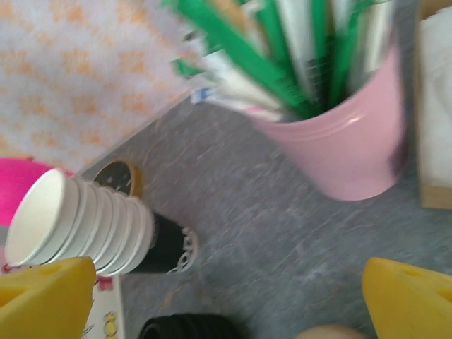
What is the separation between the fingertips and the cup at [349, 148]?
14.6cm

